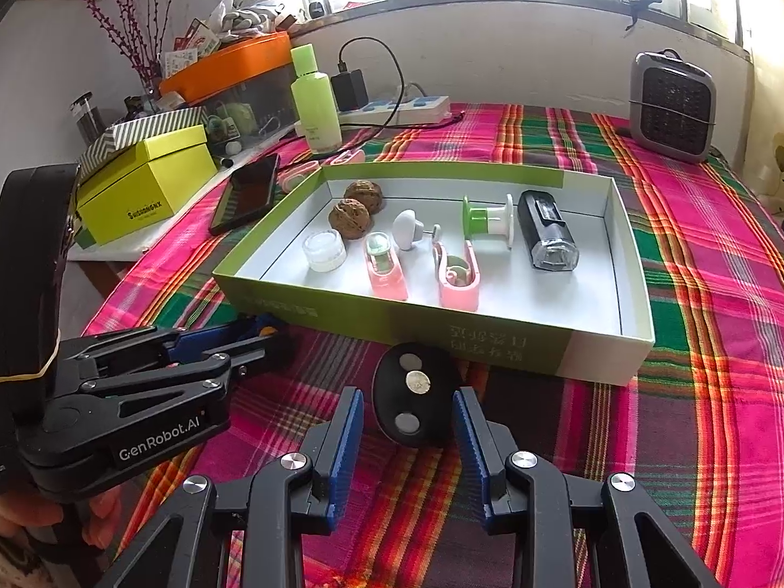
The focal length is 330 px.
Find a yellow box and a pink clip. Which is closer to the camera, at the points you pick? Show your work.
Yellow box: pixel (152, 180), depth ≈ 35.1 cm
Pink clip: pixel (456, 274), depth ≈ 18.2 cm
Comparison: 18.2 < 35.1
Closer to the camera: pink clip
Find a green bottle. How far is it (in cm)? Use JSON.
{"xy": [312, 90], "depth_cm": 34.0}
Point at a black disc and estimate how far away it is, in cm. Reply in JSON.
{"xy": [417, 379], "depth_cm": 13.1}
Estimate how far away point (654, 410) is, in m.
0.120
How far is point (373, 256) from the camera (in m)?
0.191
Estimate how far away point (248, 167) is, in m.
0.391
